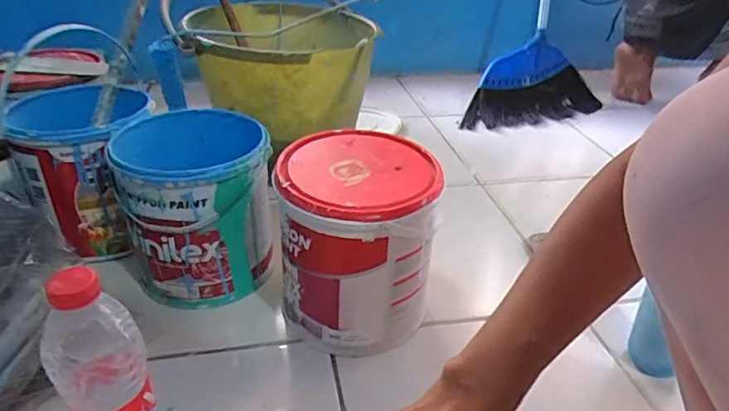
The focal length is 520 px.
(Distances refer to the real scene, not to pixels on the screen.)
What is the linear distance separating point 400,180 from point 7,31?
4.014ft

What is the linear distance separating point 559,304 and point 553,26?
1.270 m

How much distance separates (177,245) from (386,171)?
0.251 m

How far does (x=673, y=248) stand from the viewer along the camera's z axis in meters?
0.221

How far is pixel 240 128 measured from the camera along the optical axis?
684 mm

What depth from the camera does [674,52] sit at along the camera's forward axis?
1079mm

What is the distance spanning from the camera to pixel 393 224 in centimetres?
49.6

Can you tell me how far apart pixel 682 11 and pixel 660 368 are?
811mm

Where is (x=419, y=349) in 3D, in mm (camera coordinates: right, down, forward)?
(64, 167, 605)

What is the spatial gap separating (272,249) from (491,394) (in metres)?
0.413

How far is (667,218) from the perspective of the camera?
8.58 inches

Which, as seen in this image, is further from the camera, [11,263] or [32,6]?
[32,6]

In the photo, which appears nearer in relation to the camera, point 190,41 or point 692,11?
point 190,41

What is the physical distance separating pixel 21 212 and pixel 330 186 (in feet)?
1.143

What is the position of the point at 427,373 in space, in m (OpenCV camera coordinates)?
(0.072, 0.192, 0.595)

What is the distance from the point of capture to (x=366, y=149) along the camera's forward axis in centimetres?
59.1

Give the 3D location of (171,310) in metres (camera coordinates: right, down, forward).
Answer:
(-0.240, 0.130, 0.647)

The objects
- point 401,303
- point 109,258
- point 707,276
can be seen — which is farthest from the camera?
point 109,258

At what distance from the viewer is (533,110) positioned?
1254 mm

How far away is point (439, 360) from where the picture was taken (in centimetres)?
60.6

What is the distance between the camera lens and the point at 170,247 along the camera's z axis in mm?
592

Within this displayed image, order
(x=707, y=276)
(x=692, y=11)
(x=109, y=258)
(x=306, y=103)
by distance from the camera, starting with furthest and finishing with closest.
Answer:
(x=692, y=11) → (x=306, y=103) → (x=109, y=258) → (x=707, y=276)
